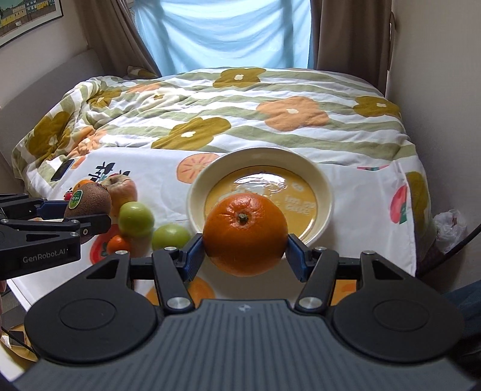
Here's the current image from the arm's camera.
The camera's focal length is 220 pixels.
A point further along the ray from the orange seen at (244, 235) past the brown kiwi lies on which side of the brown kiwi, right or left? Left
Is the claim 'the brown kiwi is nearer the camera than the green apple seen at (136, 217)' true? Yes
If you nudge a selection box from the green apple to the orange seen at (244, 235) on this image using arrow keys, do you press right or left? Right
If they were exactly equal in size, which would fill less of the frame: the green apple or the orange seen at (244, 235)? The green apple
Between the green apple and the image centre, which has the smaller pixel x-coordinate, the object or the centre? The object
